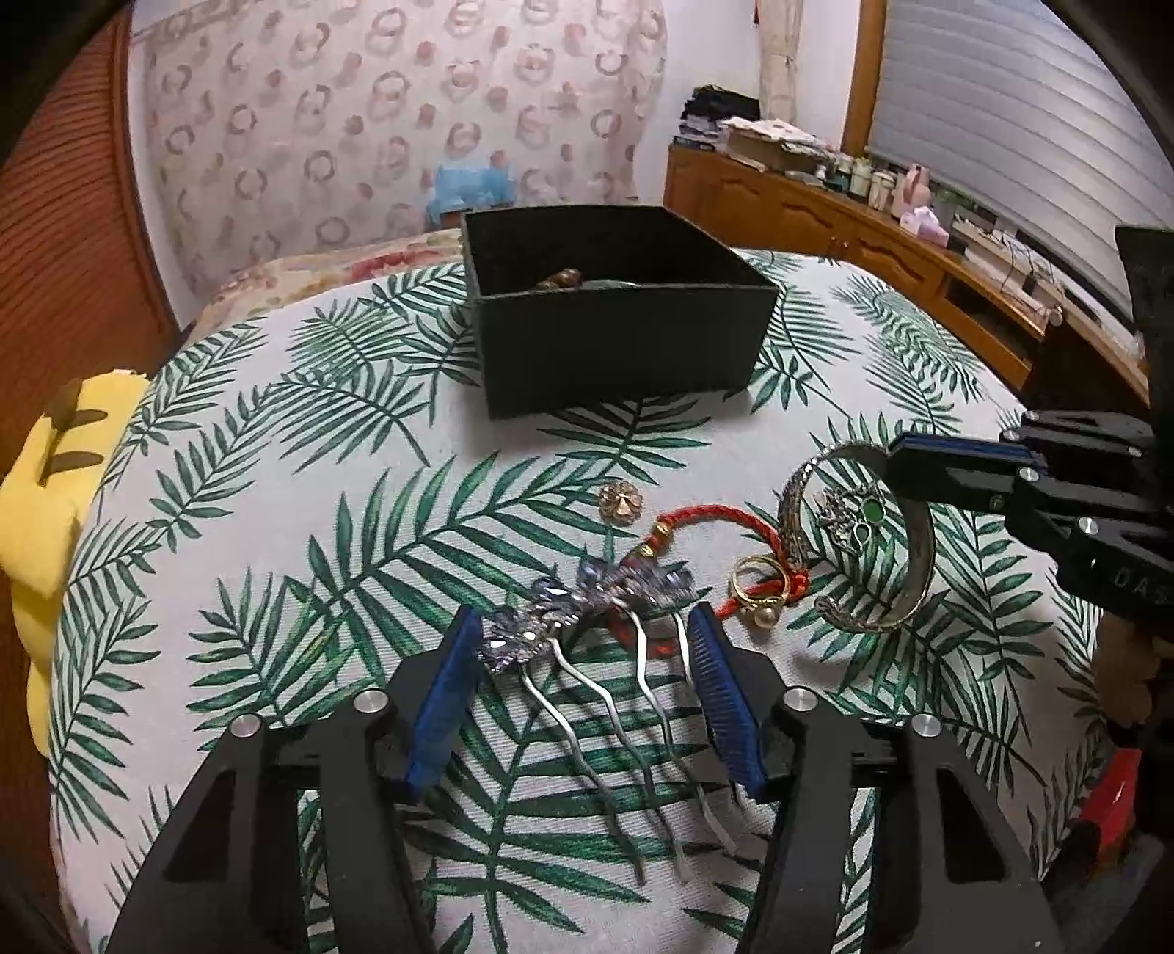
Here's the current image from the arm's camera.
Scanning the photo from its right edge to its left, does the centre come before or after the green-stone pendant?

After

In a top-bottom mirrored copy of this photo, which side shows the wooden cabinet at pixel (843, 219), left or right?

Right

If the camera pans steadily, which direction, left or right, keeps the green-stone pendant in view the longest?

Right

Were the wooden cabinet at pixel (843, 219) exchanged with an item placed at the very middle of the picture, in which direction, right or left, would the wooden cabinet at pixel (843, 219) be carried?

Left

